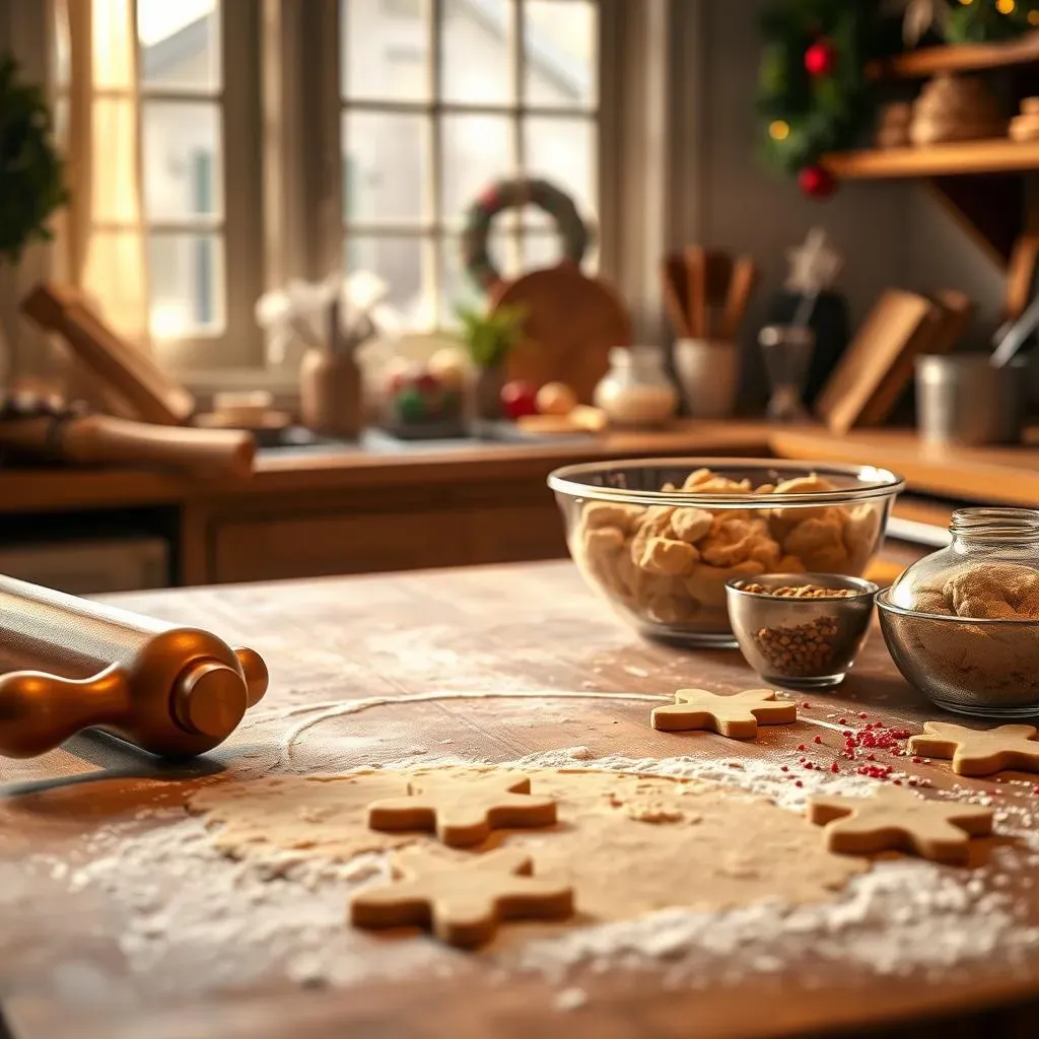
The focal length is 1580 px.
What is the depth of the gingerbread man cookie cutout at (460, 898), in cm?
75.0
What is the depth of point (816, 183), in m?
3.650
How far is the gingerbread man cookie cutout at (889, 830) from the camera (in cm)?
85.1
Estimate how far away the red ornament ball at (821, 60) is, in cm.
352.9
